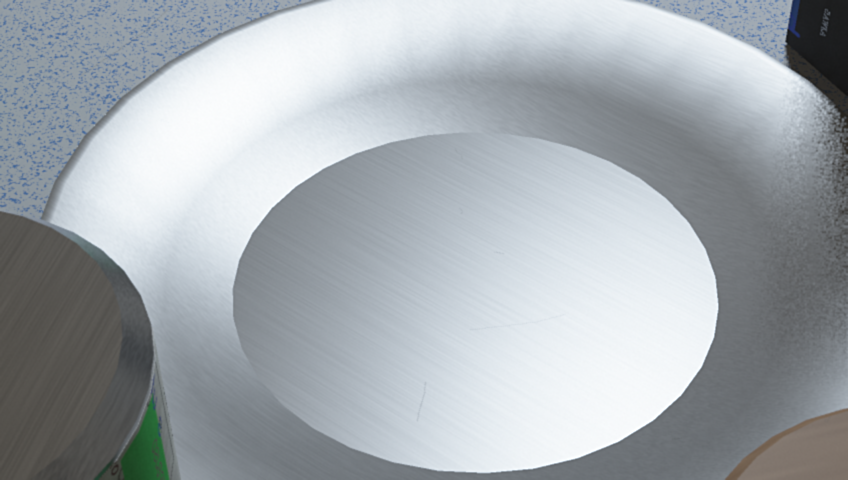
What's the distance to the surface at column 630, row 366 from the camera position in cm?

36.1 cm

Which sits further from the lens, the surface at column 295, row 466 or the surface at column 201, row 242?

the surface at column 201, row 242

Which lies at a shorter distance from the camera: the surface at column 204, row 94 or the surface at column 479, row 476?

the surface at column 479, row 476

